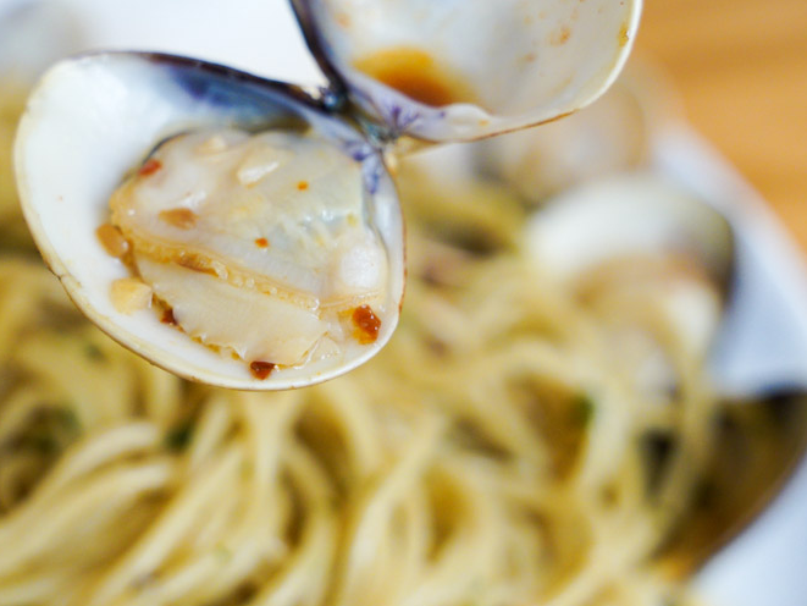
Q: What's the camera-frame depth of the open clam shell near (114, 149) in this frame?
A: Approximately 11.2 centimeters.
